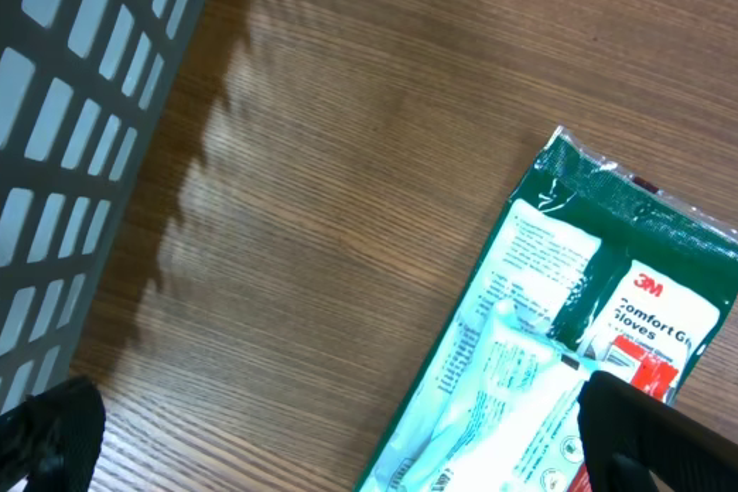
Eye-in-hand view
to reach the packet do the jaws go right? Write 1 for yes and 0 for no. 1
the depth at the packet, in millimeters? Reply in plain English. The depth is 252 millimeters.
